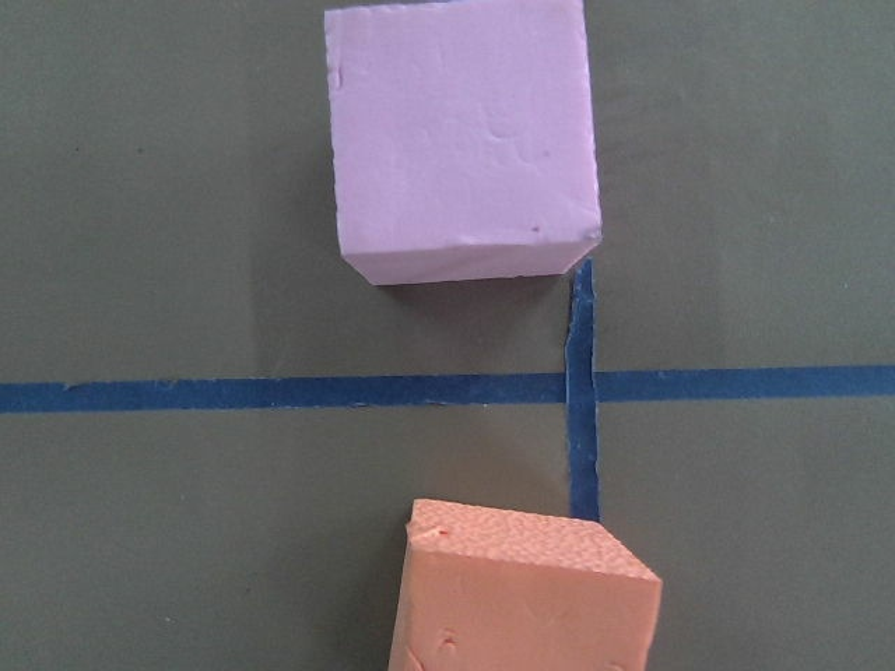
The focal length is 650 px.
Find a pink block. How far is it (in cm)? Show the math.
Location: (462, 98)
Opposite edges: (334, 148), (592, 131)
Span in pixels = sqrt((592 - 334)^2 + (148 - 131)^2) = 259 px
True span ≈ 6.2 cm
Depth = focal length * true span / span in pixels = 650 * 6.2 / 259 = 15.6 cm
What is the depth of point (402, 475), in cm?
21.0
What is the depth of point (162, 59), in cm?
21.8
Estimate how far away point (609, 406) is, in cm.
21.0
